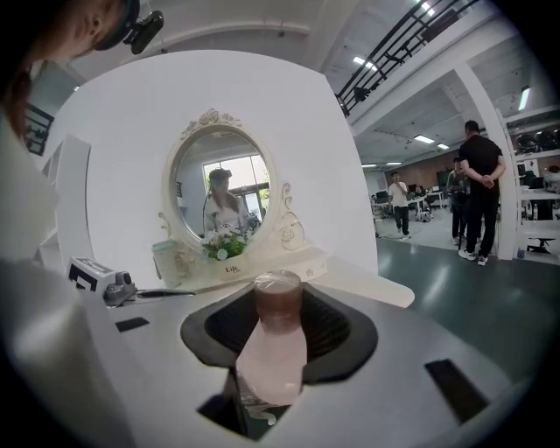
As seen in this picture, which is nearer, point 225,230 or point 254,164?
point 225,230

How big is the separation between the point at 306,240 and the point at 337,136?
63.7 cm

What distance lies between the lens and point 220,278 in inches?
17.53

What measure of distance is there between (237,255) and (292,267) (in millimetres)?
208

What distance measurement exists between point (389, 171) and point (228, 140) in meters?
6.012

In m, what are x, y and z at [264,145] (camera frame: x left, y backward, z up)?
(0.074, -0.557, 0.350)

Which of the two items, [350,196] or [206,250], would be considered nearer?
[206,250]

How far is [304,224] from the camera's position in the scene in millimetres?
608

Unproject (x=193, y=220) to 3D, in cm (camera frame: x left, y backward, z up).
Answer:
(38.7, -52.7, 0.8)

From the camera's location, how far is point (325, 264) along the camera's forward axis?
1.676ft

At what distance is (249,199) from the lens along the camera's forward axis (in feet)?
1.907

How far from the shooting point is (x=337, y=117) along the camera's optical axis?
26.70 inches

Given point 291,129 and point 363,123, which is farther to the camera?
point 363,123

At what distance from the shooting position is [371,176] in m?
4.413

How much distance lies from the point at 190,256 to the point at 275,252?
1.251 feet

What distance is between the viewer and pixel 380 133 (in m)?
2.294

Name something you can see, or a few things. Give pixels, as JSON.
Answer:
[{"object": "small bottle", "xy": [273, 350]}]

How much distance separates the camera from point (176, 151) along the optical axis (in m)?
0.474
